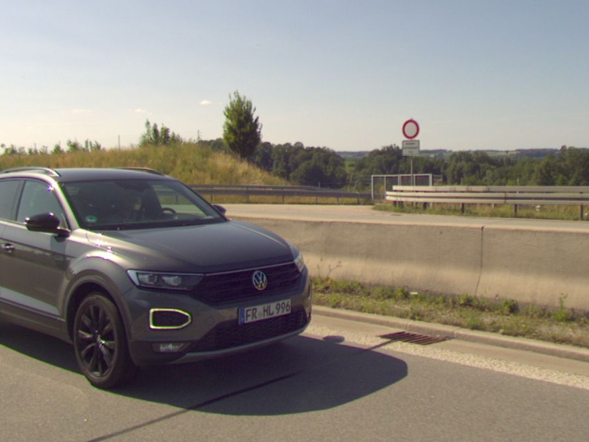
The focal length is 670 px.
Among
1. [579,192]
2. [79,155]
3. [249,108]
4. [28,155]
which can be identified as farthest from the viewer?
[28,155]

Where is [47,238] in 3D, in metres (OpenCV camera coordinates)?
(-2.71, 0.17, 7.54)

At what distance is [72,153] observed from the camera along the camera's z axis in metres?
63.9

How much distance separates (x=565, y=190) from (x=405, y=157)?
7.72m

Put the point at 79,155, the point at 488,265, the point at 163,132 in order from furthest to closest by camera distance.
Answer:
the point at 79,155 → the point at 163,132 → the point at 488,265

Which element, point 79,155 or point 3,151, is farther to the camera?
point 3,151

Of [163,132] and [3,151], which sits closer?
[163,132]

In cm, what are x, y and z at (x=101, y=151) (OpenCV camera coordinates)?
(-1744, -627, 6112)

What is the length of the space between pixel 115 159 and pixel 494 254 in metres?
44.5

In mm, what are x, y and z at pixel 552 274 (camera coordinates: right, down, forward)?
(2601, 519, 6665)

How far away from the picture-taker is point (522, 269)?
6.89 meters

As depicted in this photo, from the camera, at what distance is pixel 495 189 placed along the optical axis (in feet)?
66.0

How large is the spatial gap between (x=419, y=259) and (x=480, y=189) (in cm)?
1358

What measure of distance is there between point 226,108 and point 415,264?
39.2m

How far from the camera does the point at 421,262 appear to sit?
7713 millimetres

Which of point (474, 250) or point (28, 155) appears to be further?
point (28, 155)

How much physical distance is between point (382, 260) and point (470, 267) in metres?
1.18

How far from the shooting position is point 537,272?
6740mm

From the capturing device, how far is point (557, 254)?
665 centimetres

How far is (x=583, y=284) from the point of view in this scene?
6.44m

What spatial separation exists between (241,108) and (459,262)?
39.2 meters

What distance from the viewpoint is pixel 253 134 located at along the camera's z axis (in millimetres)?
44964

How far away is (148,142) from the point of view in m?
53.7
